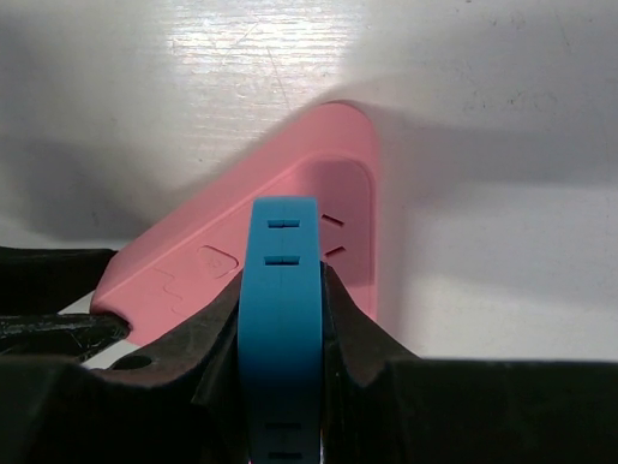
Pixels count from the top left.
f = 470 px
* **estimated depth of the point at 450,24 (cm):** 13.2
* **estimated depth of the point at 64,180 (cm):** 21.8
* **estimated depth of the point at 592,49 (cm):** 12.7
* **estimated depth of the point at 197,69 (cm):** 16.2
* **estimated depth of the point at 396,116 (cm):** 15.5
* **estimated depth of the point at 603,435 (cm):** 3.2
